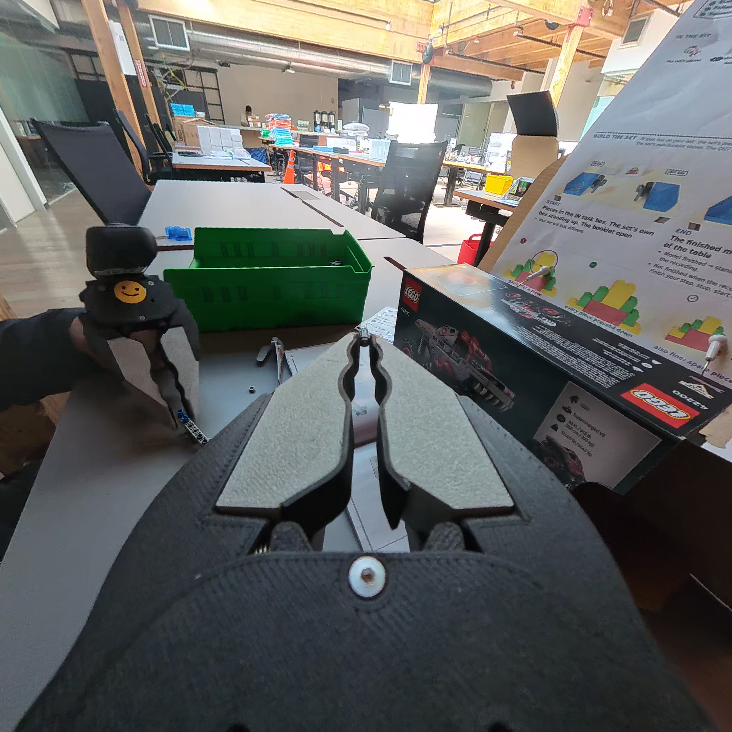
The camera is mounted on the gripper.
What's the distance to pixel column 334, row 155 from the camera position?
About 383.6 cm.
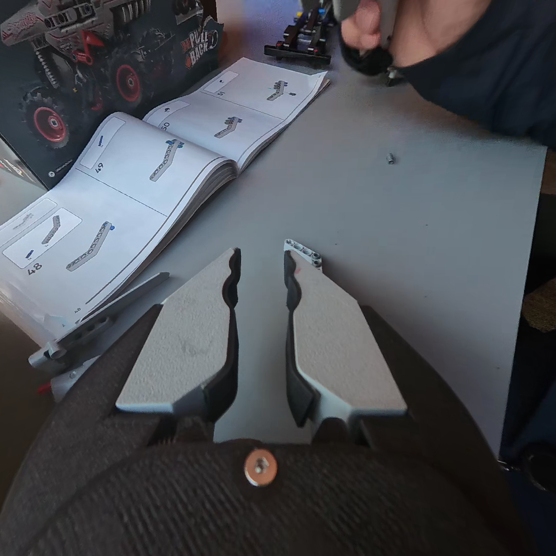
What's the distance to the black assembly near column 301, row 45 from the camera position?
About 36.4 cm.
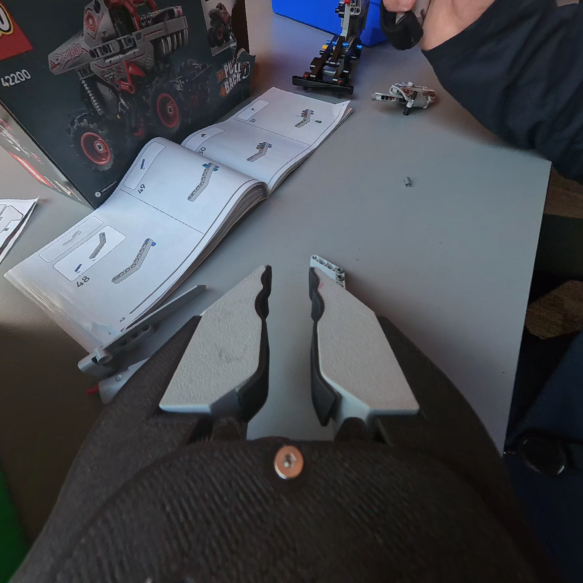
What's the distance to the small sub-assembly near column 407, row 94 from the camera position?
About 30.4 cm.
